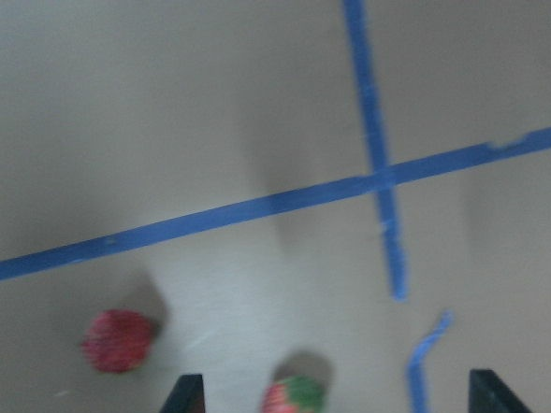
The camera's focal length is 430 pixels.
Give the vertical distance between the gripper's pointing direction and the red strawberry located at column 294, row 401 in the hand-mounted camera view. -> down 30mm
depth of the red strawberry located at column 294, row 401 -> 205mm
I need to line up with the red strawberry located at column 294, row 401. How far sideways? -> left 16mm
